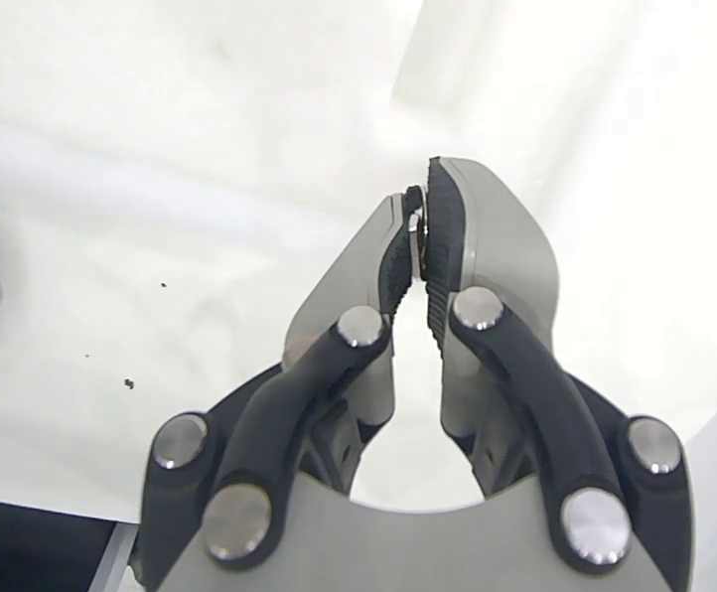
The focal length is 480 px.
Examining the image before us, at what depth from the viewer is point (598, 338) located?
28.0 cm

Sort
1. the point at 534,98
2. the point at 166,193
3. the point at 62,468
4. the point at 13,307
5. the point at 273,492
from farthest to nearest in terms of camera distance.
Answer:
the point at 62,468
the point at 13,307
the point at 166,193
the point at 534,98
the point at 273,492

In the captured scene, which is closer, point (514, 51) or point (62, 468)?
point (514, 51)

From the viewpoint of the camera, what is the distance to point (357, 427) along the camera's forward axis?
0.092 metres

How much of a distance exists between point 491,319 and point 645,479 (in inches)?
1.29

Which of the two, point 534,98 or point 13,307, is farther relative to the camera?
point 13,307

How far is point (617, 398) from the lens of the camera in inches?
12.46

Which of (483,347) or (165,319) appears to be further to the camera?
(165,319)

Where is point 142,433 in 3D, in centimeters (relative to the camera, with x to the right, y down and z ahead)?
(-12.2, 7.6, 30.4)

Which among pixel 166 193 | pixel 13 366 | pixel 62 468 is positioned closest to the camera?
pixel 166 193

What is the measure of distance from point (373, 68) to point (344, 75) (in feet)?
0.040

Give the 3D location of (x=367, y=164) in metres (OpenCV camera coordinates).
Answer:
(0.001, -0.056, 0.203)

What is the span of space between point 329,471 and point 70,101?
0.177 metres

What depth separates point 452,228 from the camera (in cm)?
9.8

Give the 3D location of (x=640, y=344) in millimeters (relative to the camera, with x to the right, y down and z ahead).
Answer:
(173, 34, 286)

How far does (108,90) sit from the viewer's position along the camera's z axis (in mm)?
179

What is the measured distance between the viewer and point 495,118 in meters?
0.190

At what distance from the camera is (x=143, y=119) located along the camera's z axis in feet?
0.618

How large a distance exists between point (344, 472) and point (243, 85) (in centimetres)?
14.9

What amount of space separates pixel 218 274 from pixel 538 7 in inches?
7.27

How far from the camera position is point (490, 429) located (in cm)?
8.6

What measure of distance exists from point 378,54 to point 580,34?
84mm

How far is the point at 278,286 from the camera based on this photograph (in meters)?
0.244
